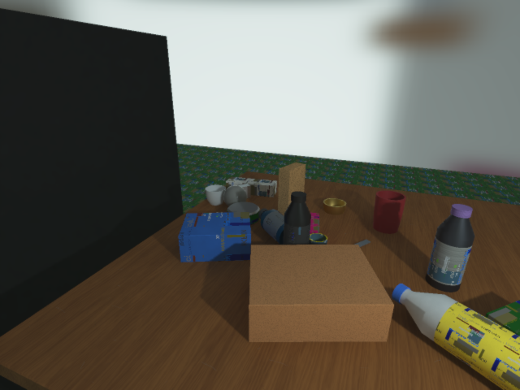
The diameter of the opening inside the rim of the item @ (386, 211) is 60 mm.
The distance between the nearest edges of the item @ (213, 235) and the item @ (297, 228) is 67 mm.
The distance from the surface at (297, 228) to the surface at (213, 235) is 168 mm.
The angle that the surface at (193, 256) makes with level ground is 90°.
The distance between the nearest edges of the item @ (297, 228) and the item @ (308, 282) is 35 mm.
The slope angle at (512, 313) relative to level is 0°.
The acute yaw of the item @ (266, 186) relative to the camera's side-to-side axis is 15°.
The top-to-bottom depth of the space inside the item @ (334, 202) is 23 mm.
